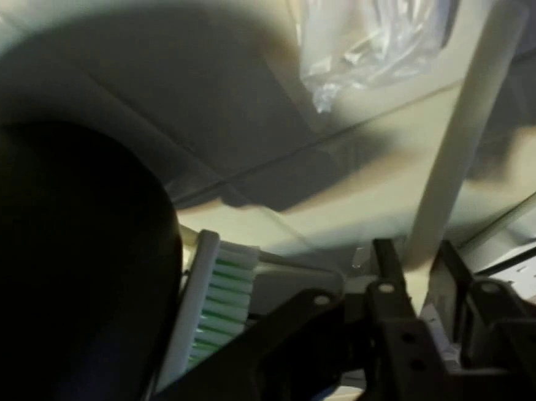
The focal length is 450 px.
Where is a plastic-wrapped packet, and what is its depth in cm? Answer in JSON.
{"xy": [370, 40], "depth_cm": 15.0}
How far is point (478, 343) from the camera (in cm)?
12.4
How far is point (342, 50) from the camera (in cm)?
15.3
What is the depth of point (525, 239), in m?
0.217
